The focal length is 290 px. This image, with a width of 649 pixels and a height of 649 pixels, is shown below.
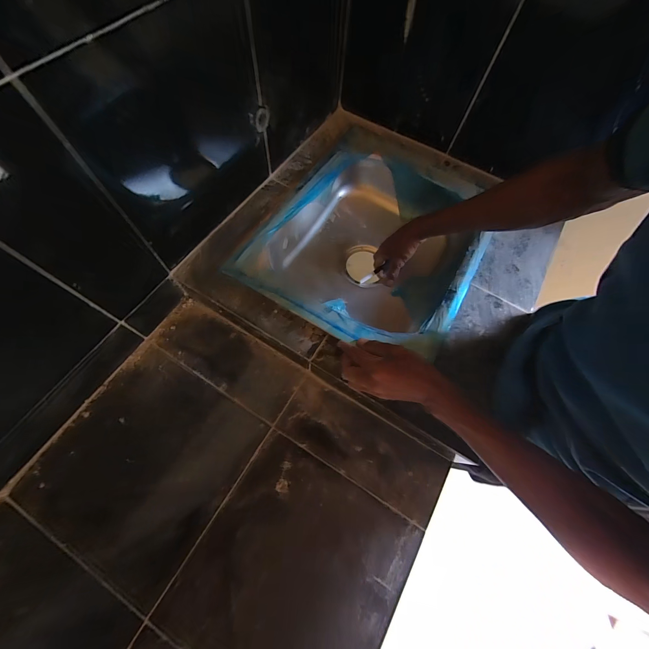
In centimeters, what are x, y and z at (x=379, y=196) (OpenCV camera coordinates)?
(13.8, -32.1, 71.7)

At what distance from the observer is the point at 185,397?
1.717ft

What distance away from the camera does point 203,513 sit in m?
0.452

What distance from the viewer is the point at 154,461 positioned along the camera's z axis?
1.590 feet

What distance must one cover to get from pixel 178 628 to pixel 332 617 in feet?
0.700

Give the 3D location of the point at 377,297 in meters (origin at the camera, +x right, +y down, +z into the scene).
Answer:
(0.121, -0.060, 0.648)

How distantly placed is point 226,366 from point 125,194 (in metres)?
0.388

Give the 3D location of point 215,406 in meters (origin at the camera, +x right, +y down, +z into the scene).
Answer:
(-0.196, 0.147, 0.516)

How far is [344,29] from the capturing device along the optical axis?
0.579m

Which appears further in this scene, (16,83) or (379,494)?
(379,494)

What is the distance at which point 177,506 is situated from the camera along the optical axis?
18.04 inches

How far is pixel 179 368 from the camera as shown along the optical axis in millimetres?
539

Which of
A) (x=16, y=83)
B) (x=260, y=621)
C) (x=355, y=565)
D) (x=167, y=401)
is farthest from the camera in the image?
(x=167, y=401)

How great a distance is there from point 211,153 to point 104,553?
997 mm

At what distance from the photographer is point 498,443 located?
37.0 cm

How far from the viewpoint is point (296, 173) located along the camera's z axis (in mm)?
648

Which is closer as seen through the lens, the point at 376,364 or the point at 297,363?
the point at 376,364

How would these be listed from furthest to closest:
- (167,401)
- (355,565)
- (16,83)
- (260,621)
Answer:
(167,401) > (355,565) > (260,621) > (16,83)

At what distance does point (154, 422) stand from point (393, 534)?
0.446 metres

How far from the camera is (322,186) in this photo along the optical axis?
0.625 m

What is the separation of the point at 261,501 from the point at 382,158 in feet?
2.468

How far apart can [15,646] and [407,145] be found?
3.629 feet
